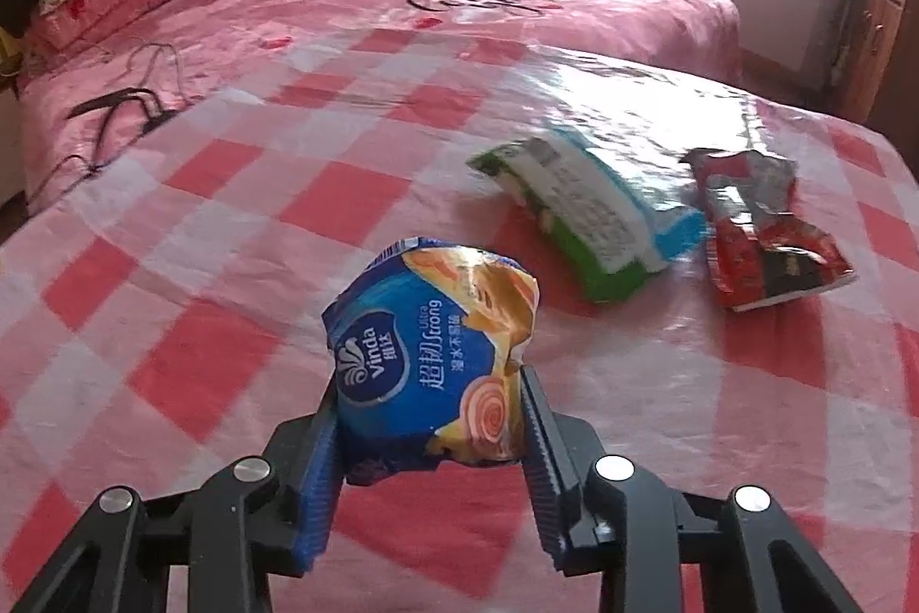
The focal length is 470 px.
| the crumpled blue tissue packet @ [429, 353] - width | 1.8 in |
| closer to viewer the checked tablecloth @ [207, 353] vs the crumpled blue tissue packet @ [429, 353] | the crumpled blue tissue packet |
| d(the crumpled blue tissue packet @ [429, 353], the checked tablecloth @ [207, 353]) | 5.0 in |
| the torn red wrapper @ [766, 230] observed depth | 7.3 in |
